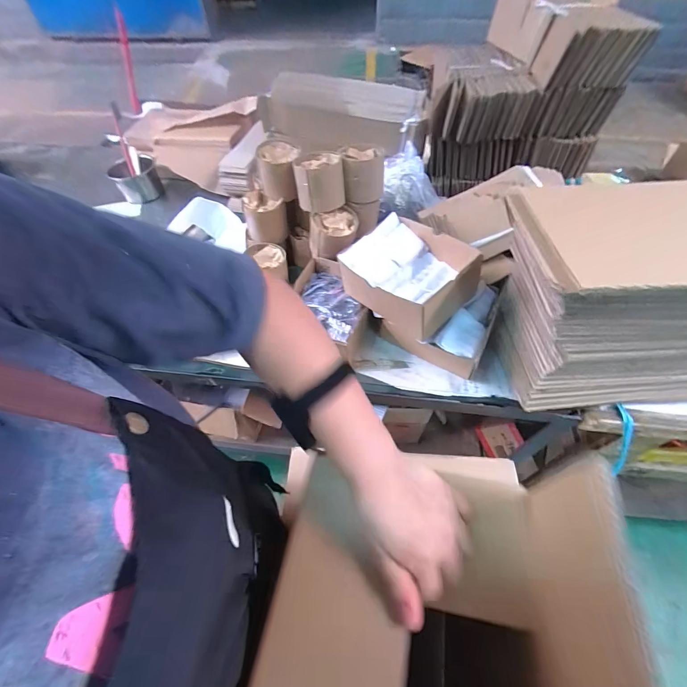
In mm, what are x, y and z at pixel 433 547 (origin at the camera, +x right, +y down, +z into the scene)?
(73, 165, 276)

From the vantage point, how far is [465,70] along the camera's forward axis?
0.78 meters

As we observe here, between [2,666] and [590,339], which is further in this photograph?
[590,339]

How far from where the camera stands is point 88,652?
5.63 inches

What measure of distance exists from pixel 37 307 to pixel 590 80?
3.213ft

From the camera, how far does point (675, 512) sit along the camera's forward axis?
103.2cm

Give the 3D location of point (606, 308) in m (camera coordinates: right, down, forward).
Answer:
(0.330, -0.044, 0.428)

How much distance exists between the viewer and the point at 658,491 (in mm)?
1049

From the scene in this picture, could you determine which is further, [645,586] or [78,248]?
[645,586]

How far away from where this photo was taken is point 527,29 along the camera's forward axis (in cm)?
77.8

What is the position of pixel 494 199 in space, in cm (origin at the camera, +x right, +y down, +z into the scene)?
(28.5, -27.2, 64.3)

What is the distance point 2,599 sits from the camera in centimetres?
12.3

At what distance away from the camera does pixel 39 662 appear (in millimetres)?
134

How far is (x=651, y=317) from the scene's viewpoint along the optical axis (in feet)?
1.46

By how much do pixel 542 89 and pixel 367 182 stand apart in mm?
409

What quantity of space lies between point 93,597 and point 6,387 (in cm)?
10.3

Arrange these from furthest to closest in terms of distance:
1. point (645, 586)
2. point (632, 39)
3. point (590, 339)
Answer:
point (645, 586), point (632, 39), point (590, 339)

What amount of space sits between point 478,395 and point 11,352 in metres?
0.61

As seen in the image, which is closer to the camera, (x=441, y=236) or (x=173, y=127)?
(x=441, y=236)

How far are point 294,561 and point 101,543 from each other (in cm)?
22.2

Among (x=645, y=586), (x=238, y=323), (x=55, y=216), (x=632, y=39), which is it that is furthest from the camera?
(x=645, y=586)

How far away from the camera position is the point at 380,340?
2.268 feet

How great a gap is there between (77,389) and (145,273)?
0.282ft
